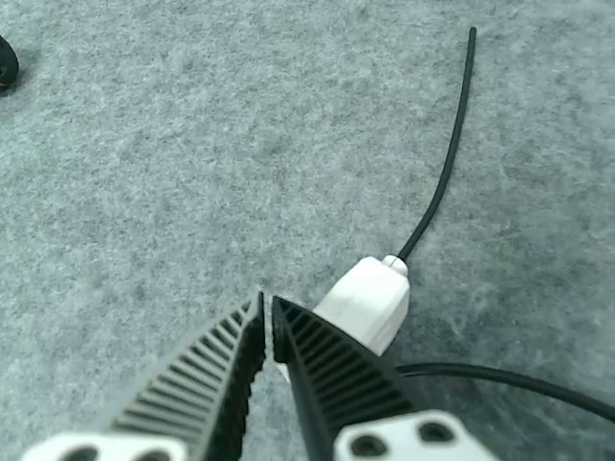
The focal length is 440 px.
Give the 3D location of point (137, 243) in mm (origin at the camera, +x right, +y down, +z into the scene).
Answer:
(-83, 7, 224)

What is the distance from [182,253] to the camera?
0.220 m

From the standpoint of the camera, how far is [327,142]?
23.3cm

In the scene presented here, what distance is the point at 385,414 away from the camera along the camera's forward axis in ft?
0.281

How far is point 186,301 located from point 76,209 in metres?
0.080

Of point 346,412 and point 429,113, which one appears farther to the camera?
point 429,113

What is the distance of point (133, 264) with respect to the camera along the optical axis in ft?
0.723

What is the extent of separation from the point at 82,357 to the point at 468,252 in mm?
191

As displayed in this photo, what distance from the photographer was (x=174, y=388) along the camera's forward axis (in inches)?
3.61

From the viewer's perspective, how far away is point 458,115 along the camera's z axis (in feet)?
0.747

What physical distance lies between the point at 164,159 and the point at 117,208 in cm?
3.6

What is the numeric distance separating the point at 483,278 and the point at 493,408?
0.056 m

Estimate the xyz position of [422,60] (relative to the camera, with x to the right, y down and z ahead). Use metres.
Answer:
(0.068, -0.093, 0.242)

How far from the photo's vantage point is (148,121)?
24.5cm

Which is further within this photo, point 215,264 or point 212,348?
point 215,264

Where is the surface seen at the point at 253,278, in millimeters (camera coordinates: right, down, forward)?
(-23, 24, 213)

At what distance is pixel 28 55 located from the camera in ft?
0.873

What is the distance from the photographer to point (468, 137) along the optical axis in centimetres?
22.5

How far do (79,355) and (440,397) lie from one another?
166 mm

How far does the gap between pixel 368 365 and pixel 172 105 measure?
0.656 feet
